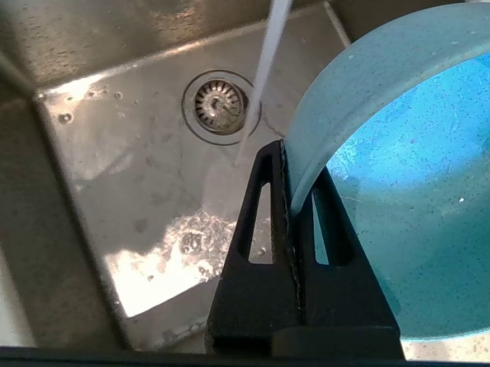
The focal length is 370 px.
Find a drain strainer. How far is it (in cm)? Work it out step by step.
Pixel: (218, 89)
Opposite edges: (207, 141), (222, 70)
Apparent size = √((222 − 207)² + (141 − 70)²) = 73 px
True size ≈ 10.7 cm
Distance from the camera = focal length × true size ÷ apparent size = 370 × 10.7 ÷ 73 = 54.2 cm
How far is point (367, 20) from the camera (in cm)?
52.4
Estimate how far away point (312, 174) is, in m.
0.10
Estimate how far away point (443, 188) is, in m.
0.16
